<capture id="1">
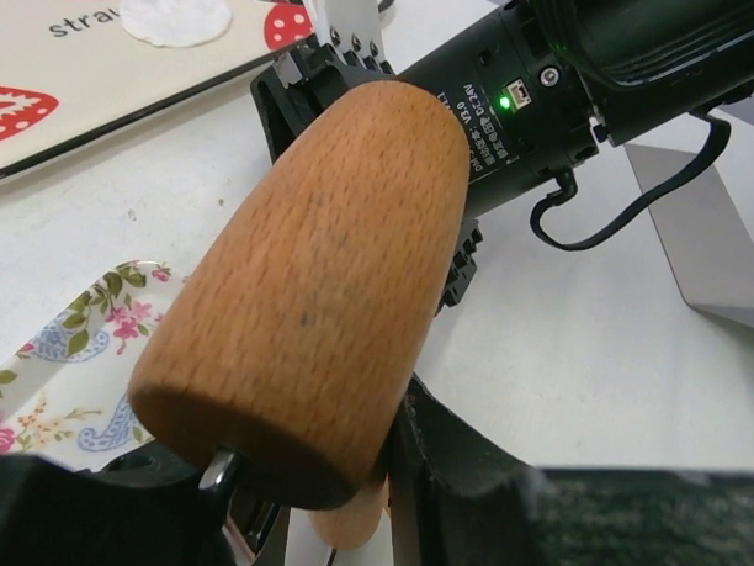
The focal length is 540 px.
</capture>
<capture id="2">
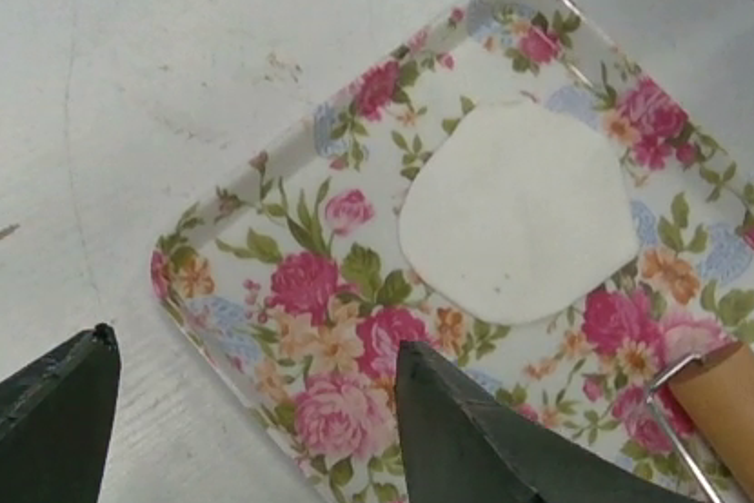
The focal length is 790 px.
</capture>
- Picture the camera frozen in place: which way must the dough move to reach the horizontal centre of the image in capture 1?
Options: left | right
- right
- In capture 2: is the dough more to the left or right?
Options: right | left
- right
